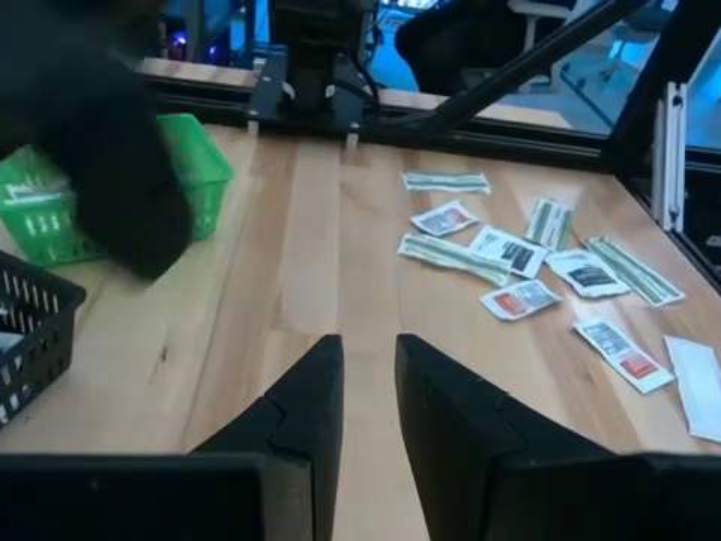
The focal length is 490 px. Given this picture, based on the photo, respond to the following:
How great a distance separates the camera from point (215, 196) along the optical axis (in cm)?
34.5

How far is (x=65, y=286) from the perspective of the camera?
0.775ft

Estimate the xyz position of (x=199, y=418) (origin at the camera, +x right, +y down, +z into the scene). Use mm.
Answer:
(-86, 79, 253)

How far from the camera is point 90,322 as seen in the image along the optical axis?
11.42 inches

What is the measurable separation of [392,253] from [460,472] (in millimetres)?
331

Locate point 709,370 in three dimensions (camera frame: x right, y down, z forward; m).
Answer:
(0.239, 0.069, 0.348)

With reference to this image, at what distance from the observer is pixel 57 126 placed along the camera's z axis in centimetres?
8.9

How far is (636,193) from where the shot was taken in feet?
1.830

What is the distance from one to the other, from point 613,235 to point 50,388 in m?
0.476

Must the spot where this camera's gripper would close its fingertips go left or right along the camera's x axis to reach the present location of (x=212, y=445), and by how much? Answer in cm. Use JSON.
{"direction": "left", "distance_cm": 2.1}

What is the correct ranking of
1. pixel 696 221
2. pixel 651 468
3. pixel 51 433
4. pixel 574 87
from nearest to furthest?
pixel 651 468 < pixel 51 433 < pixel 696 221 < pixel 574 87

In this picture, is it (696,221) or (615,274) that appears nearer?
(615,274)

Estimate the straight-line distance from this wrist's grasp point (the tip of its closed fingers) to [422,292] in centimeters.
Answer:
26.0

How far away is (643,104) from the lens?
0.534 meters

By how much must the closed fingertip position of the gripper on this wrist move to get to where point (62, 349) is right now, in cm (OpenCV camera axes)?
(-15.8, 2.1, 13.2)

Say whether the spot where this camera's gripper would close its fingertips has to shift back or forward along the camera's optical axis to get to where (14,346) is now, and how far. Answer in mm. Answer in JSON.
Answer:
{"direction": "forward", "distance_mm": 96}

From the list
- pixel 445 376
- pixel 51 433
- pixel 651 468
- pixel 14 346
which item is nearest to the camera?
pixel 651 468

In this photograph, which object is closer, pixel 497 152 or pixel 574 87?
pixel 497 152

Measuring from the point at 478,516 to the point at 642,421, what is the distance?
290 millimetres

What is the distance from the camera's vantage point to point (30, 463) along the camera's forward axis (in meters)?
0.033

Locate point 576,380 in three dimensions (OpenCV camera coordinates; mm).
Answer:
(138, 71, 321)

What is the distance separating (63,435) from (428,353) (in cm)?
22.2

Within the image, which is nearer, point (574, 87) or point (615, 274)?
point (615, 274)

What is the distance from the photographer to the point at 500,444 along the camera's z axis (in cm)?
6.2

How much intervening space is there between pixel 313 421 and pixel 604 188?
1.871 ft

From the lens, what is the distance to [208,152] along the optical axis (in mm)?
374

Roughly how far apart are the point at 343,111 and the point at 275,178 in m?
0.132
